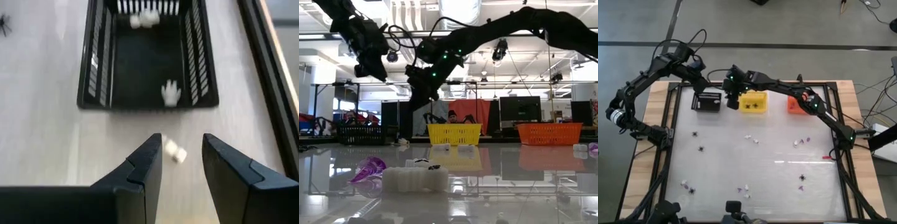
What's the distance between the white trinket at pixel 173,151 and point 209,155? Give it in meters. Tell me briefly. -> Looks like 0.110 m.
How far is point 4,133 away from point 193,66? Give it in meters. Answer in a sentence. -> It's about 0.198 m.
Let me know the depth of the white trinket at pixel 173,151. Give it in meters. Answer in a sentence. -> It's 0.200 m away.
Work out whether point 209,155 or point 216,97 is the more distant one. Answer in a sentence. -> The farther one is point 216,97.
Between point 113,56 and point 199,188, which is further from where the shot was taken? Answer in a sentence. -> Point 113,56 is farther.
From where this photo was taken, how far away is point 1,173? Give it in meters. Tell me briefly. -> 0.195 m, roughly.
